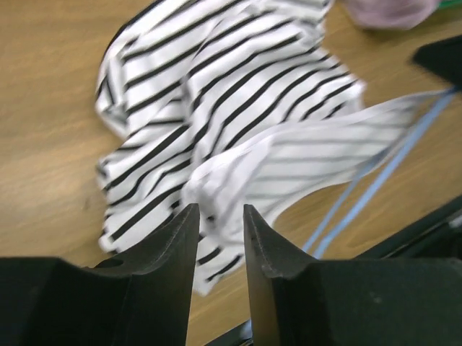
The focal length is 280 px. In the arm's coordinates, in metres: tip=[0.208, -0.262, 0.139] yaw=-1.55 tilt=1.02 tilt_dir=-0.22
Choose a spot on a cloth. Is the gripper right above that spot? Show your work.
Cloth: at (369, 14)
Going straight down, the gripper lands at: (177, 208)
Error right in the image ~ 0.237 m
Error up in the image ~ 0.247 m
Image right, in the arm's axes = (cos(yaw), sin(yaw)) = (cos(-1.55), sin(-1.55)) = (0.021, -1.000)
Image up, in the arm's axes = (-sin(yaw), cos(yaw)) = (1.000, 0.021)
Move = error right * image right + error up * image up = 0.237 * (0.021, -1.000) + 0.247 * (1.000, 0.021) = (0.252, -0.232) m
Target = tip + move = (0.208, -0.262) + (0.252, -0.232) = (0.460, -0.494) m
Length of the move = sqrt(0.252**2 + (-0.232)**2) = 0.343 m
Lined up (within 0.02 m)? 0.343 >= 0.02, so no
